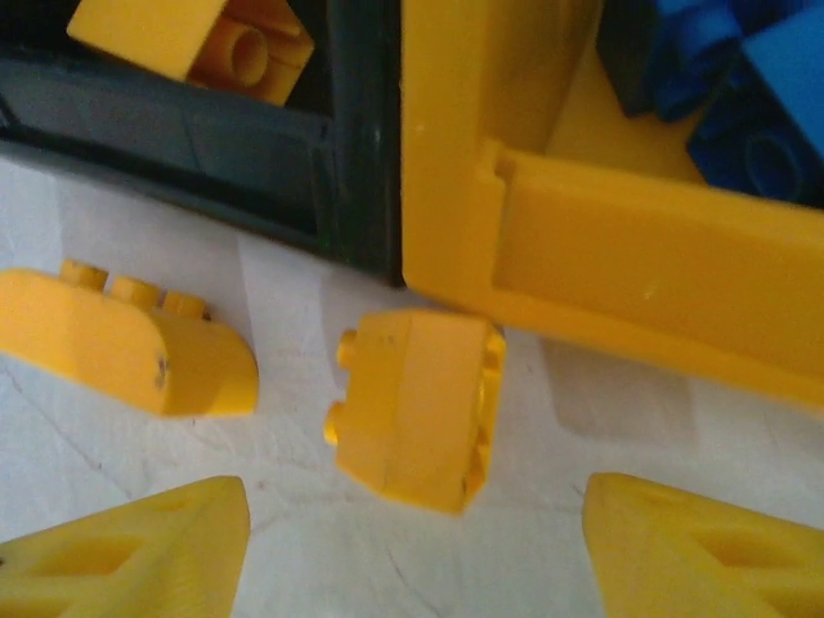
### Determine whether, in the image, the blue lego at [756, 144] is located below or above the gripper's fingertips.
Above

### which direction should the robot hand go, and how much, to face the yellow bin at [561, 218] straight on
Right: 1.9 centimeters, up: 5.4 centimeters

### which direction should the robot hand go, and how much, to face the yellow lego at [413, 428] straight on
Left: 0.0 centimeters, up: 2.0 centimeters

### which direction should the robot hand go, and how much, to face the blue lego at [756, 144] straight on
Right: 5.7 centimeters, up: 6.0 centimeters

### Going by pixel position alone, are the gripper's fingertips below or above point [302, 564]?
Above

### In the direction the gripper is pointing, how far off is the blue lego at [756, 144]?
2.0 centimeters

